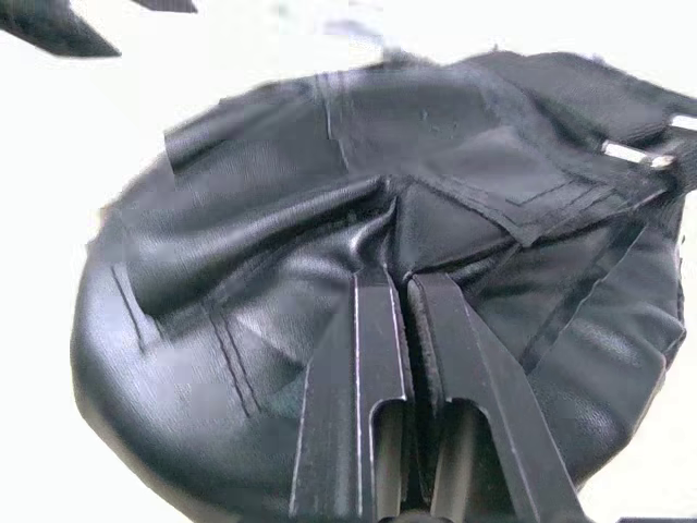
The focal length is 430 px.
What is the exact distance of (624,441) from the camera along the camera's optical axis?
0.101 metres

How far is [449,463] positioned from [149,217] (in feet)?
0.329

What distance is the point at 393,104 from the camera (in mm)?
150

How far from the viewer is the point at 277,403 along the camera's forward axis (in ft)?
0.311

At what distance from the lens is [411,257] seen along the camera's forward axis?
0.343 feet

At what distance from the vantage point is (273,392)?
0.096 m

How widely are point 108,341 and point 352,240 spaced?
0.217ft

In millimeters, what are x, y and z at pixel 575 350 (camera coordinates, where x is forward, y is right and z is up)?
(108, 59, -23)

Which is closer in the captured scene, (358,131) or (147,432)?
(147,432)

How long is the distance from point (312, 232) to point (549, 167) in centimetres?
7.4

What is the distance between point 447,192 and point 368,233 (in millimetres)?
25

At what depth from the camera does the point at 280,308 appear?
0.343 ft

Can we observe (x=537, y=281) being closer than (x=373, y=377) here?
No

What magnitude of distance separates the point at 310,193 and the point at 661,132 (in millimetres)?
116

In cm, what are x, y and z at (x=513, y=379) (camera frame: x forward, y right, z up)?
(6.5, 2.6, -1.8)

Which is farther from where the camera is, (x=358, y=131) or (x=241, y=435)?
(x=358, y=131)

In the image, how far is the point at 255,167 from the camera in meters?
0.129

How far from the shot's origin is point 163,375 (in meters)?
0.102

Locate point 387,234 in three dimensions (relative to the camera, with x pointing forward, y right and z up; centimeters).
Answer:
(11.2, 1.1, 0.7)

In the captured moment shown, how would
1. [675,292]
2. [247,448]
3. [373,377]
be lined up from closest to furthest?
[373,377] → [247,448] → [675,292]

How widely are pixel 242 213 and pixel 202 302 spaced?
0.027 metres

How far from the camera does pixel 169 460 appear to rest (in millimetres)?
95

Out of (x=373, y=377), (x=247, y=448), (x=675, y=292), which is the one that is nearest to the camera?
(x=373, y=377)
